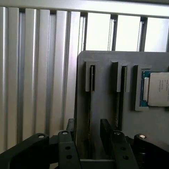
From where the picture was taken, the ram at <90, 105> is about 7 inches away.
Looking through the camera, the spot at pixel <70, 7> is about 7 inches away.
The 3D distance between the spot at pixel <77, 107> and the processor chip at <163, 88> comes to 4 inches.
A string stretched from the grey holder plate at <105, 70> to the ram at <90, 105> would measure 2 inches.
